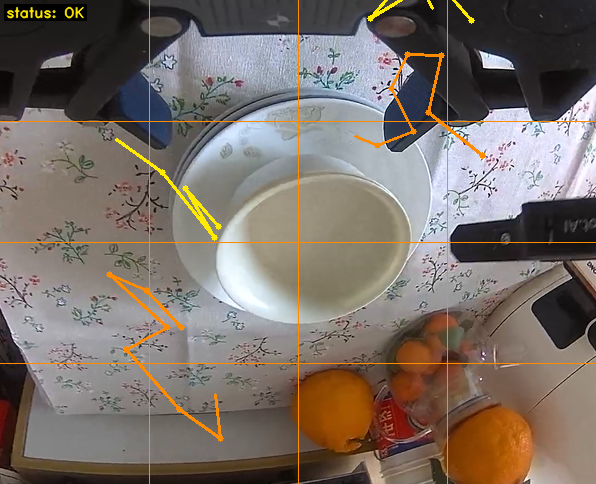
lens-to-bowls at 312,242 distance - 26.1cm
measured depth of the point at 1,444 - 45.8cm
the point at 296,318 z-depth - 26.3cm
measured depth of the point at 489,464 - 31.0cm
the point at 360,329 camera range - 42.3cm
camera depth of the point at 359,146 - 25.3cm
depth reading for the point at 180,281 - 32.9cm
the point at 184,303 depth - 34.8cm
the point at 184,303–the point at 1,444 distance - 48.5cm
